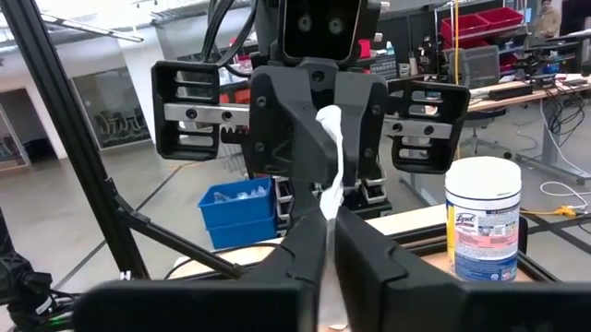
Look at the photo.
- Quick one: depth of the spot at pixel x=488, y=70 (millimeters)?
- Roughly 3098 mm from the viewpoint.
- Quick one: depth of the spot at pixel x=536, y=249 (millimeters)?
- Roughly 1741 mm from the viewpoint.
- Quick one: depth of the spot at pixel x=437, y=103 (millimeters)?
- Roughly 194 mm from the viewpoint.
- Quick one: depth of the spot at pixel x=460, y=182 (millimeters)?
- Roughly 481 mm from the viewpoint.
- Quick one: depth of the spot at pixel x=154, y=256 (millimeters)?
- Roughly 2351 mm from the viewpoint.
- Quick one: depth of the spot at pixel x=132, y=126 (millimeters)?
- Roughly 5311 mm from the viewpoint.
